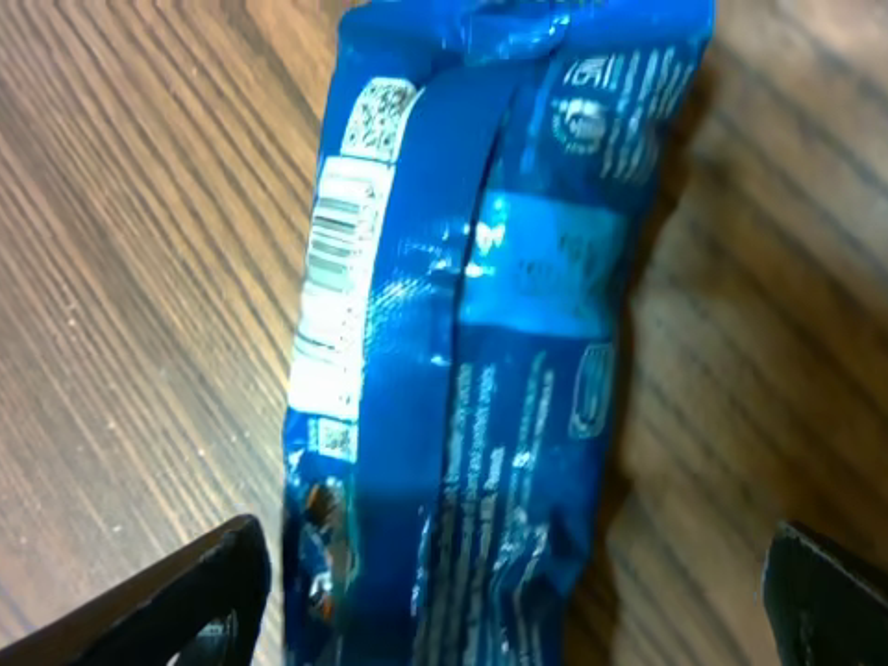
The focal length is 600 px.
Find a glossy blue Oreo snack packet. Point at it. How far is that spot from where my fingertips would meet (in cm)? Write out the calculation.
Where the fingertips would meet: pixel (513, 551), depth ≈ 9.5 cm
Glossy blue Oreo snack packet: pixel (505, 100), depth ≈ 7.6 cm
Ahead = object depth - fingertip depth = 7.6 - 9.5 = -1.9 cm
Right of the fingertips ≈ -0.1 cm
Down from the fingertips ≈ -6.4 cm
Total distance = √(ahead² + right² + down²) = √((-1.9)² + (-0.1)² + (-6.4)²) = 6.7 cm
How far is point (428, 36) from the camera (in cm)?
8.4
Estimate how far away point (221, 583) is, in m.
0.081
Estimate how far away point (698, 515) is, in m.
0.100
